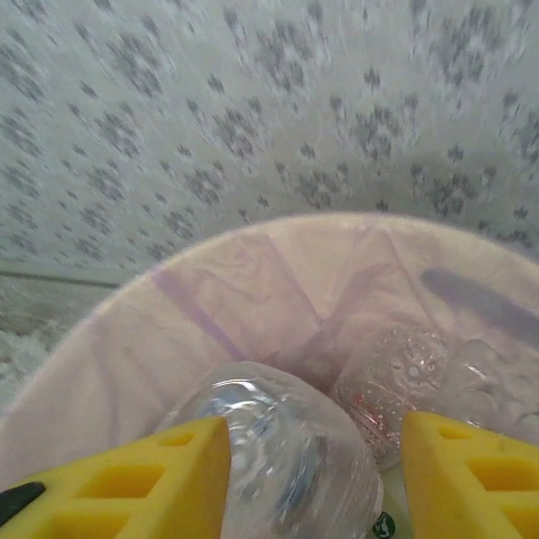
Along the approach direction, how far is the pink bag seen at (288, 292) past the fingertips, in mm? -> It's 144 mm.
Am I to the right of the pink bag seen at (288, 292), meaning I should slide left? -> yes
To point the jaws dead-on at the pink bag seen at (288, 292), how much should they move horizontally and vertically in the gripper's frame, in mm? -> You'd move 13 mm left and 42 mm down.
